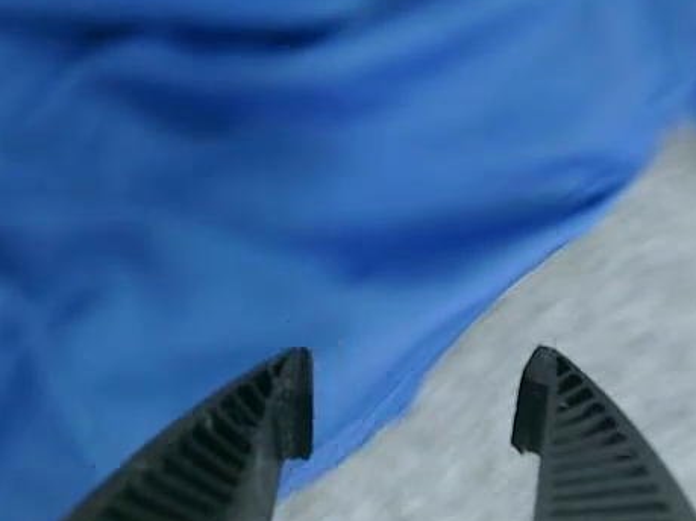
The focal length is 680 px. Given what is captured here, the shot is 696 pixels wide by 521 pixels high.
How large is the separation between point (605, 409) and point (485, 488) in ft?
0.420

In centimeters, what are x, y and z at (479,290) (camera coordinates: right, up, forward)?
(4.4, -1.0, 22.7)

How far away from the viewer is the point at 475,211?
0.767ft

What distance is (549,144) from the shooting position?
238mm

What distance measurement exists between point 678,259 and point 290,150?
144 millimetres

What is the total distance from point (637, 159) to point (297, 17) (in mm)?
132

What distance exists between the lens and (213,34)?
23.2 centimetres

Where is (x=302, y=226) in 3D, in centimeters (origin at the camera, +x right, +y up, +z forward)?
(-1.4, 1.1, 21.7)

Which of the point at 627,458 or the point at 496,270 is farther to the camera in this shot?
the point at 496,270

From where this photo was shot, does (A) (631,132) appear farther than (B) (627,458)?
Yes

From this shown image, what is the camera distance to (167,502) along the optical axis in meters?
0.090

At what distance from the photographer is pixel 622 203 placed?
0.241 m

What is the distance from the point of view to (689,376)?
236 mm

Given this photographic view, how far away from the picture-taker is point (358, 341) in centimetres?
21.4

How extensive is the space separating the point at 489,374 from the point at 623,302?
2.22 inches

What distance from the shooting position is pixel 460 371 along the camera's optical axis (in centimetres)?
22.6

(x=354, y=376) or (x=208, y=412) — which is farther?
(x=354, y=376)

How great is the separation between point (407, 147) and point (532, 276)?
0.205ft

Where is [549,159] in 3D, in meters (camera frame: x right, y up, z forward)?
(0.071, 0.036, 0.238)

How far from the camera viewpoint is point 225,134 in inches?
8.67
